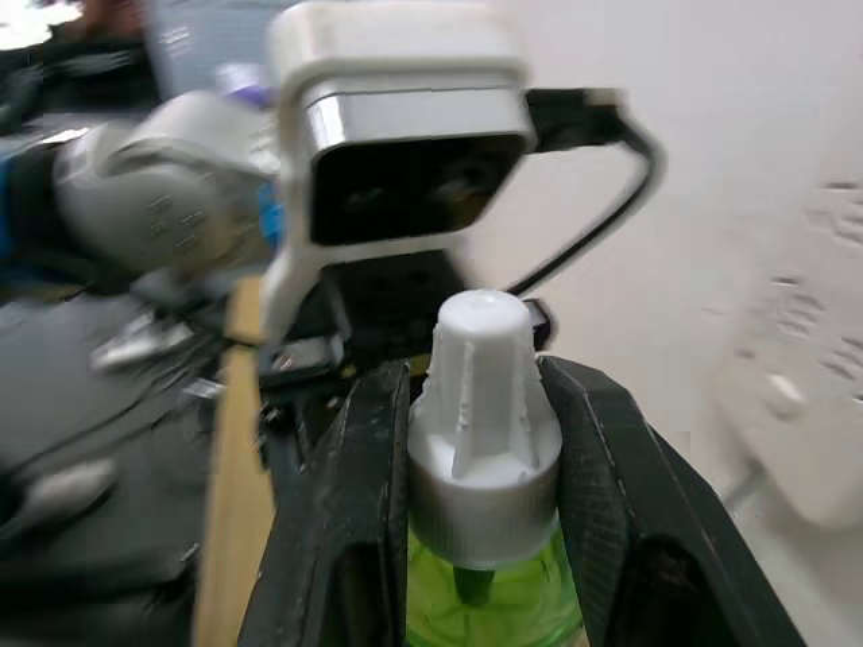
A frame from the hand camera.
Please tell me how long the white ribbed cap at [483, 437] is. 4.4 cm
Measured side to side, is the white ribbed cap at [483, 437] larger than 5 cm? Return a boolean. False
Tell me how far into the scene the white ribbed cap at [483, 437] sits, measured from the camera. 7.8 cm
